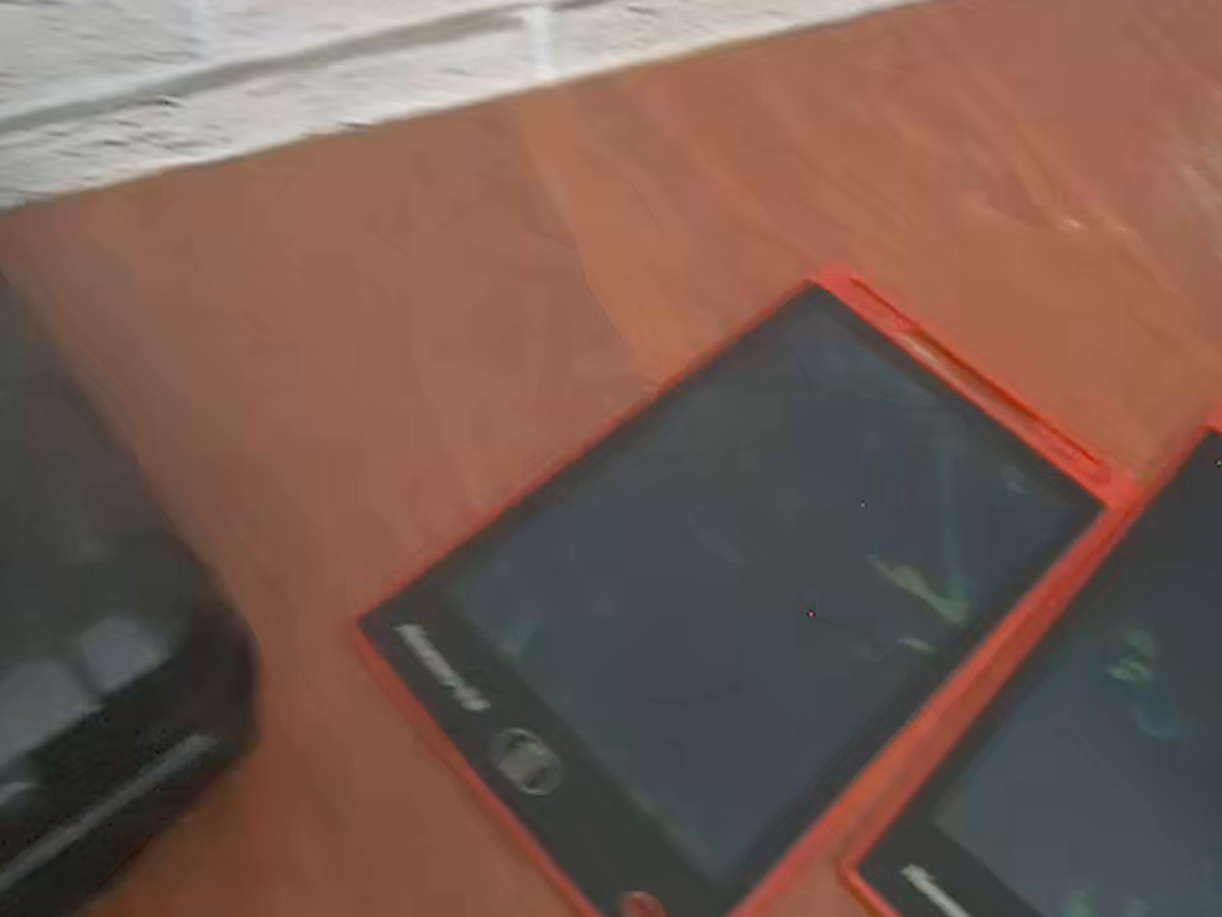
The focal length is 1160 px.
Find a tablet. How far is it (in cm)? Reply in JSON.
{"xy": [663, 656], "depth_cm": 34.7}
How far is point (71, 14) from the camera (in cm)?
43.7
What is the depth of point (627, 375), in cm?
41.0
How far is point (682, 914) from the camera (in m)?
0.307
